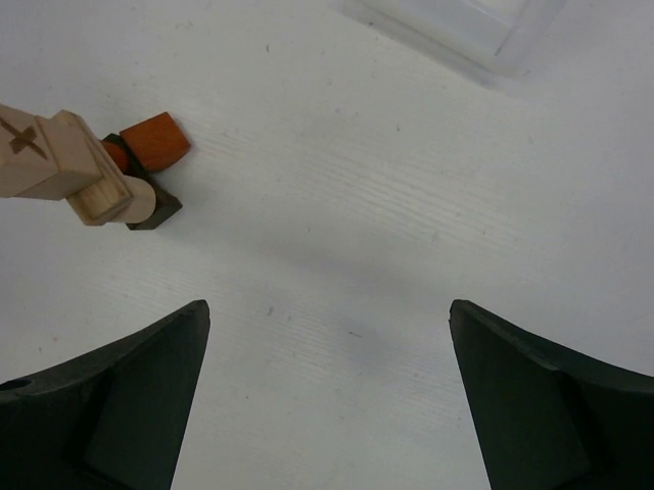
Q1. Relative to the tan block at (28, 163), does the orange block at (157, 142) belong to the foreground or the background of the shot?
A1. The background.

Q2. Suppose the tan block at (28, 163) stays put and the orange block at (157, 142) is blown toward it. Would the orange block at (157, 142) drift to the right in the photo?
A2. No.

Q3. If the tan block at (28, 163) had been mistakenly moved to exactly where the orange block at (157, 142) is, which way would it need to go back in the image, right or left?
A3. Left.

